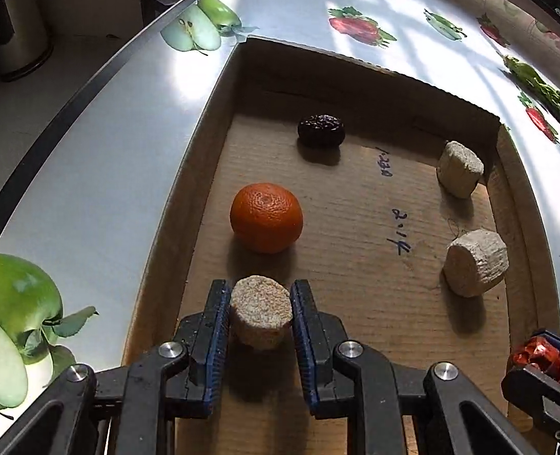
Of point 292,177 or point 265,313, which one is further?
point 292,177

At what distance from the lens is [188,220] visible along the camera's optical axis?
0.440 ft

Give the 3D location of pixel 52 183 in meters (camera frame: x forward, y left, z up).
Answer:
(0.122, 0.109, 0.020)

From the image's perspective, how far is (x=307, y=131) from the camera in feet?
0.571

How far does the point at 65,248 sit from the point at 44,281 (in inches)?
0.75

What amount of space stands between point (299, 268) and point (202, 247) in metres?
0.047

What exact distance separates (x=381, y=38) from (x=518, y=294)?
0.273m

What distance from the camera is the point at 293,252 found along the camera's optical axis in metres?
0.151

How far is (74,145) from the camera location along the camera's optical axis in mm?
131

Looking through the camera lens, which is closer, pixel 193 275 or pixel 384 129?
pixel 193 275

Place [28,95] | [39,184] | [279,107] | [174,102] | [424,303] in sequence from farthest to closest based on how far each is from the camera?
[28,95]
[279,107]
[174,102]
[424,303]
[39,184]

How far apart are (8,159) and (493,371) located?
152.2 centimetres

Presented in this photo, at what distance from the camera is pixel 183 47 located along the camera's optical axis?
0.188 metres

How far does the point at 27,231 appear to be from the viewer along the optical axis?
0.364ft

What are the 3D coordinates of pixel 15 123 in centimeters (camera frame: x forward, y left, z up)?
(100.4, 120.8, 45.9)

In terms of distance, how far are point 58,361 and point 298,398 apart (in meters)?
0.107

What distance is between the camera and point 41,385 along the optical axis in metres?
0.097

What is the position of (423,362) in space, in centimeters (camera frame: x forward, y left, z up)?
(13.6, -7.2, -6.8)

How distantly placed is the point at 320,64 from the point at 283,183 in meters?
0.087

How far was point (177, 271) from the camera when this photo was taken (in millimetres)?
126

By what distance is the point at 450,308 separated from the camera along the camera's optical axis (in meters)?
0.151

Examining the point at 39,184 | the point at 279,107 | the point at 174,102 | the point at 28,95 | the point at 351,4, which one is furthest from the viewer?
the point at 28,95

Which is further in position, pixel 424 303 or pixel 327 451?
pixel 424 303
